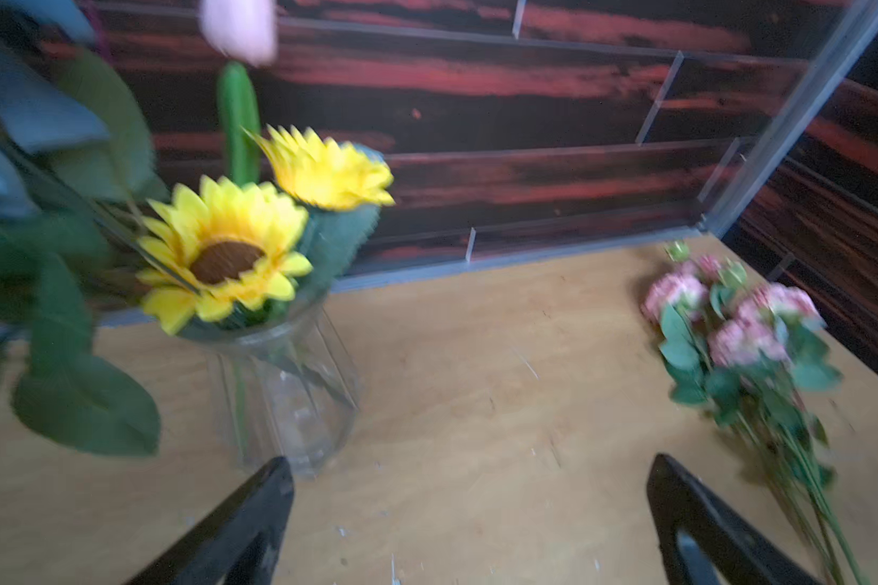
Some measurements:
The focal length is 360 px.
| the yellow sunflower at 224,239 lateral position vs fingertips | Left 4.7 inches. |
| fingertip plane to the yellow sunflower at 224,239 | 4.2 inches. |
